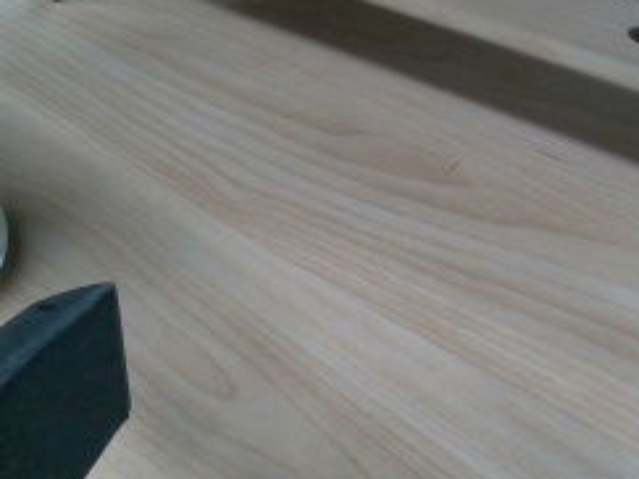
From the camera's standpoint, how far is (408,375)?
19.7cm

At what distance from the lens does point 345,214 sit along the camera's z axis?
0.860ft

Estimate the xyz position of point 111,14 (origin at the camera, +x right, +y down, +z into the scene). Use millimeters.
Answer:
(-148, -160, 420)

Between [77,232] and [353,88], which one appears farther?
[353,88]

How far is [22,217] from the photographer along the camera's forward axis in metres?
0.25

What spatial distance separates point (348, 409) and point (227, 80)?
237 mm

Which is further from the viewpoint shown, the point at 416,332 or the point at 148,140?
the point at 148,140

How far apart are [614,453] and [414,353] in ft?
0.24

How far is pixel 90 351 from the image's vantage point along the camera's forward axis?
0.276ft

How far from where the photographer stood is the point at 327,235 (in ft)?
0.82

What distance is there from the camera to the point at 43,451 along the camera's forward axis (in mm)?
71

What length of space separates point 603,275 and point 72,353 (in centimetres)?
22.5

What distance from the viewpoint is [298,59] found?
38.2 cm

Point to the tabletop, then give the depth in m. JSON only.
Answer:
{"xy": [422, 251], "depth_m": 0.246}

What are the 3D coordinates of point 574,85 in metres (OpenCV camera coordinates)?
(0.170, -0.103, 0.377)

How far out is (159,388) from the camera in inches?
7.43

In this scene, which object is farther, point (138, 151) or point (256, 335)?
point (138, 151)

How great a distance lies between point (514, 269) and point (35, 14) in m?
0.37
